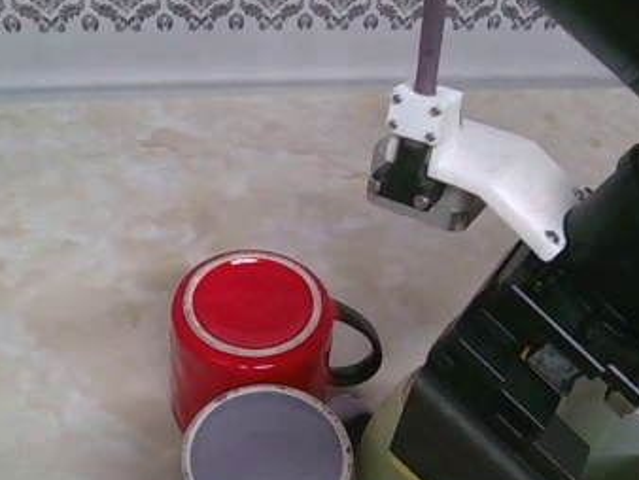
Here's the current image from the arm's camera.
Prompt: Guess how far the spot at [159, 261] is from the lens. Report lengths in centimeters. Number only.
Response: 50.4

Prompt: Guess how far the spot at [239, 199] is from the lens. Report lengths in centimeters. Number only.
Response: 55.8

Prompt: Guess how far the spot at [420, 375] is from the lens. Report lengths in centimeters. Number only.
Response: 24.2

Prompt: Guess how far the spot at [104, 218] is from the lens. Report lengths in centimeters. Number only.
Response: 52.9

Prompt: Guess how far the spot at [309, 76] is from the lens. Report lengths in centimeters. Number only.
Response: 69.9

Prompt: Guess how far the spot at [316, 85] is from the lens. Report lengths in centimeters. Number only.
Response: 69.9

